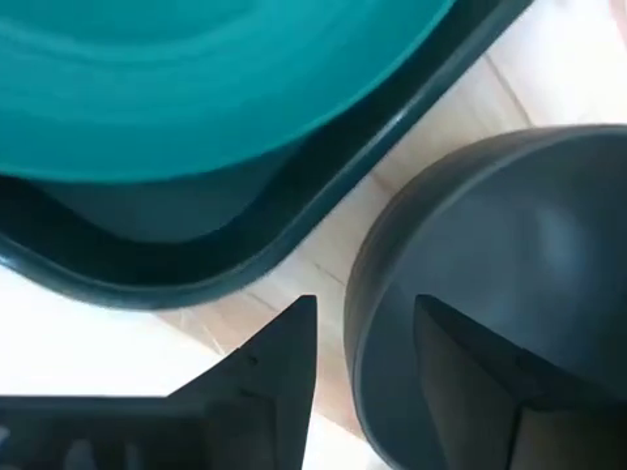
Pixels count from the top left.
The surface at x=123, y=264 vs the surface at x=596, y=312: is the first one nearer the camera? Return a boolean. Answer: True
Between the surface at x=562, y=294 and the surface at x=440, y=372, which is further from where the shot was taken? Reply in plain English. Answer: The surface at x=562, y=294.
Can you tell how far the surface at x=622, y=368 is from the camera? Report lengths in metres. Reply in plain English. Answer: That's 0.189 m.
